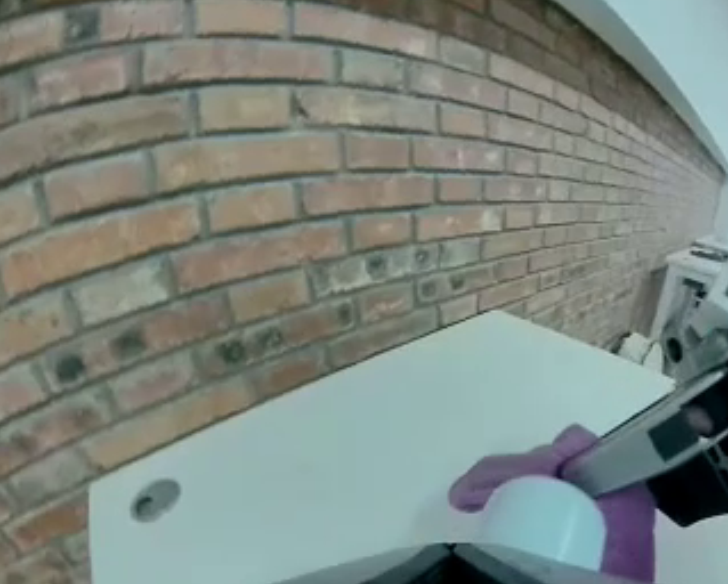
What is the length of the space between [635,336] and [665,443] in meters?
1.716

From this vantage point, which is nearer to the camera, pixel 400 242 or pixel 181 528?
pixel 181 528

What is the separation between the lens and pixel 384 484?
0.332 metres

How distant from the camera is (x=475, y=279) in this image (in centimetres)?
70.8

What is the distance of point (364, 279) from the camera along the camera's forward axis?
1.852 feet

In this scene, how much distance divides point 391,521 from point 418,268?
43.2cm

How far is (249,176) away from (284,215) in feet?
0.216

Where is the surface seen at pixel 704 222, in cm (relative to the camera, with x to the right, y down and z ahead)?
(277.8, -79.1, 213.2)

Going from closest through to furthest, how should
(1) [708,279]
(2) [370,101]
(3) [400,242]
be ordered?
(2) [370,101]
(3) [400,242]
(1) [708,279]

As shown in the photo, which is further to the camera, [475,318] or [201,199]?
[475,318]

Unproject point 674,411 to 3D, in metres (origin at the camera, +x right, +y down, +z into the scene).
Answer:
(0.152, 0.052, 0.120)

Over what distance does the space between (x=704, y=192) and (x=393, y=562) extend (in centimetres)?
324.8

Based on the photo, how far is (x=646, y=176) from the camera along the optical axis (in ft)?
3.738

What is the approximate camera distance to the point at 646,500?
129 mm

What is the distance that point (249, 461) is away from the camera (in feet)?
1.276

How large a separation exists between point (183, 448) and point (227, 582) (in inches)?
8.74

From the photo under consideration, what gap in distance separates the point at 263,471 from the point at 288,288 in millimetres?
245

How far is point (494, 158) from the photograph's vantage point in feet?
2.162

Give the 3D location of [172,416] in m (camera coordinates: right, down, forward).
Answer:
(-0.265, 0.153, 0.435)

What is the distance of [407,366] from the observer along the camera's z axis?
0.560 meters

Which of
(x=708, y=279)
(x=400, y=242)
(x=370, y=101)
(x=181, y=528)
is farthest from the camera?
(x=708, y=279)

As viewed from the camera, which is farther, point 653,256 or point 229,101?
point 653,256

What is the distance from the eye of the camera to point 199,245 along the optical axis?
429mm
